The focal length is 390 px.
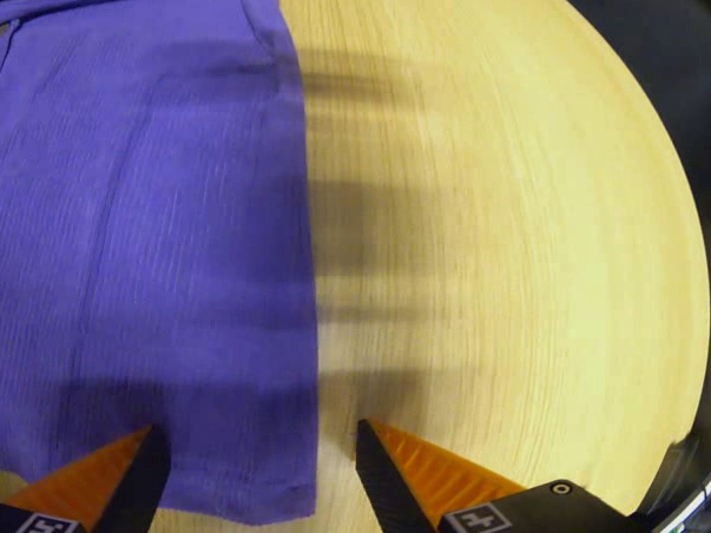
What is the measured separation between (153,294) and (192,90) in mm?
105

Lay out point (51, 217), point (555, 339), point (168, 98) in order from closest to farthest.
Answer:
point (51, 217) < point (168, 98) < point (555, 339)

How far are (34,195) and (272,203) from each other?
10.1 cm

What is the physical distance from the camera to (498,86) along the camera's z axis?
0.685 ft

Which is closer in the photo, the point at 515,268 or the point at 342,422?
the point at 342,422

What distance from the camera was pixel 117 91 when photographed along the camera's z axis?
130mm

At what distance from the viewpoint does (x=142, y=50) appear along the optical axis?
13.7 centimetres

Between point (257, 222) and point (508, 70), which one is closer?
point (257, 222)

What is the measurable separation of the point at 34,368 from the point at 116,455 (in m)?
0.05

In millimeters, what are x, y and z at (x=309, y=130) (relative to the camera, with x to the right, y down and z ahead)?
(-17, -69, 158)

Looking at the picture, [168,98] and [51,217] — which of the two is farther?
[168,98]

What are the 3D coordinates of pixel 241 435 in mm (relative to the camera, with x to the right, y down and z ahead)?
(-38, 70, 119)

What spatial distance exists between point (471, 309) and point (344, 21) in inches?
7.85

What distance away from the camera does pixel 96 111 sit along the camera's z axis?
0.12 meters

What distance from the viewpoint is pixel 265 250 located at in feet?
0.45

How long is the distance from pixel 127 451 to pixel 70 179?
122 mm

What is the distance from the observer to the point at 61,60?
4.88 inches

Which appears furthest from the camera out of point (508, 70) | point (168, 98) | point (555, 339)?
point (508, 70)

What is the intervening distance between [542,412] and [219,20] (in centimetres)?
28.1

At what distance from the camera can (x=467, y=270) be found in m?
0.16

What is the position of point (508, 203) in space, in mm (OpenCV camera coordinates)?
(80, -36, 181)

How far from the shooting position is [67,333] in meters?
0.11

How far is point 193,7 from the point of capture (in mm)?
153
